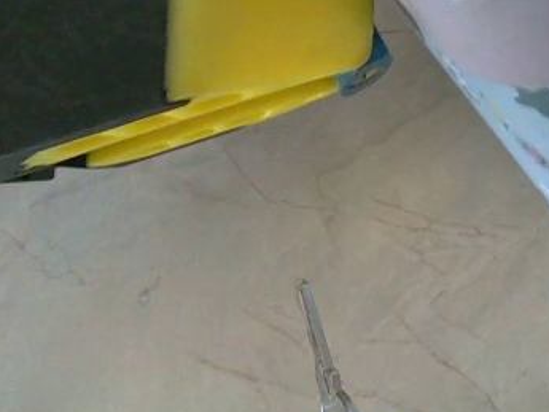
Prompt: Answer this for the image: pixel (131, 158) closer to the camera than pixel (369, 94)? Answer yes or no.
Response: yes

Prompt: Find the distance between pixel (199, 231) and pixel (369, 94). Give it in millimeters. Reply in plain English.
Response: They're about 69 mm apart.

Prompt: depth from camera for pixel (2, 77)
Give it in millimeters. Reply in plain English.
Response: About 95 mm from the camera.

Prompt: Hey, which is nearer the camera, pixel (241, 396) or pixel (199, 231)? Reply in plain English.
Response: Pixel (241, 396), by the look of it.

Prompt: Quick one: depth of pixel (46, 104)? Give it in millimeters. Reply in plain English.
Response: That's 95 mm.

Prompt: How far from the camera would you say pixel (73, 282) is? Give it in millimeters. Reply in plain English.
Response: The camera is 237 mm from pixel (73, 282).

